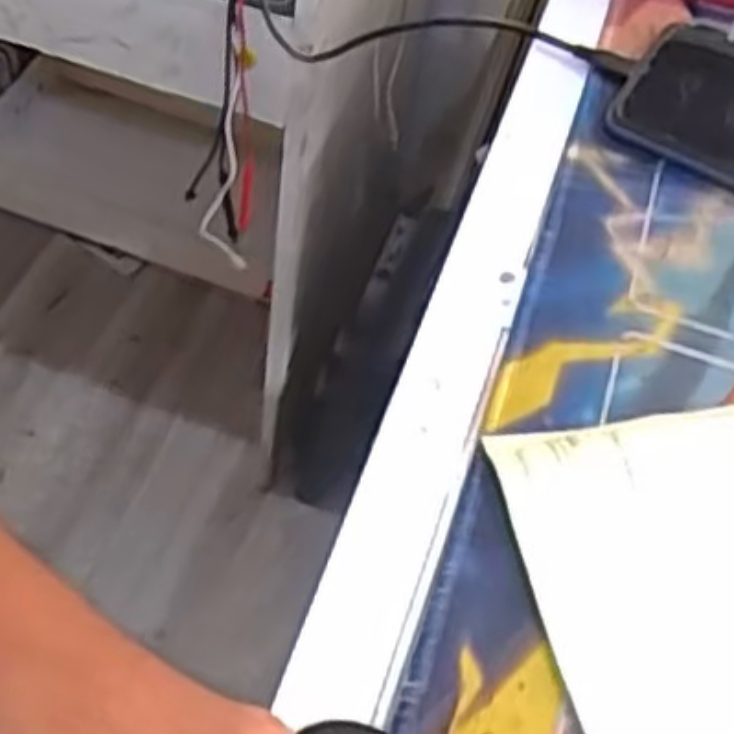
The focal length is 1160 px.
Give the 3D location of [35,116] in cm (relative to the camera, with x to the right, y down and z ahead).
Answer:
(-47.5, -35.7, 159.7)

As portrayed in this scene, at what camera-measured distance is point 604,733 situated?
0.32 meters

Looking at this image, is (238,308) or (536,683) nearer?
(536,683)

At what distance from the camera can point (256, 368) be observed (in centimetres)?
155.0

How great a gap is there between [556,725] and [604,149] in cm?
20.8

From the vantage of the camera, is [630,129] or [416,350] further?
[630,129]

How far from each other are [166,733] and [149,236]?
1.37m

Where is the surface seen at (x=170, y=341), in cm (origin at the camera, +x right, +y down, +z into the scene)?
(-27.5, -3.7, 160.8)

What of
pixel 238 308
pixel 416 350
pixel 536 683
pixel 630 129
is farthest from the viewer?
pixel 238 308

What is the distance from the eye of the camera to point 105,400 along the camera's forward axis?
156.9cm

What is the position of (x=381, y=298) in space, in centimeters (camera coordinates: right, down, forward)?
(1.3, -6.9, 114.3)

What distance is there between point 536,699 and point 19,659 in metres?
0.13

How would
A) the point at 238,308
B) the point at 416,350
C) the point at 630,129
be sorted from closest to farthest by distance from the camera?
the point at 416,350, the point at 630,129, the point at 238,308

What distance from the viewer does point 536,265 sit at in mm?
401

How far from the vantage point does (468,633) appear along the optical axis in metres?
0.33

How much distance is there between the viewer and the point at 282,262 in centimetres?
113.8

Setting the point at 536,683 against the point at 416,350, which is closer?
the point at 536,683

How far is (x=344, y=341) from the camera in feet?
3.98

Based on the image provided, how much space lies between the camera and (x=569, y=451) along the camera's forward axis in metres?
0.36

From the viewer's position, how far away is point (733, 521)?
1.159ft

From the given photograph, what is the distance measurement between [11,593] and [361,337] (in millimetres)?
909

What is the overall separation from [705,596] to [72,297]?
1.40m

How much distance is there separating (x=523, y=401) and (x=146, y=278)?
1330 mm
